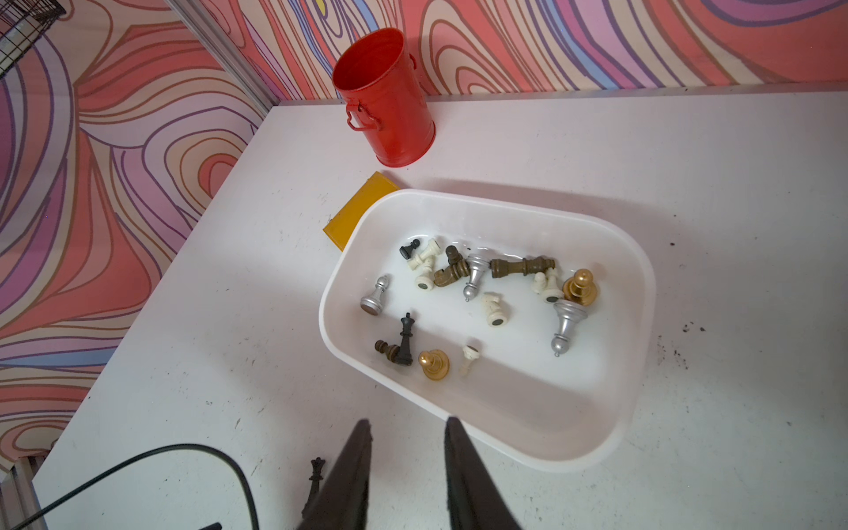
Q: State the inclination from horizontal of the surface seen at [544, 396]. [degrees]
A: 1 degree.
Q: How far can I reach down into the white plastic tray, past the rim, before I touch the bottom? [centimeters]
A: 6.5 centimeters.
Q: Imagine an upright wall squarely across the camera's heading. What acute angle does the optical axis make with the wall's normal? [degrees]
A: 57 degrees.
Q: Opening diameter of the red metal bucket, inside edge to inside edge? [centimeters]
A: 9.3 centimeters.
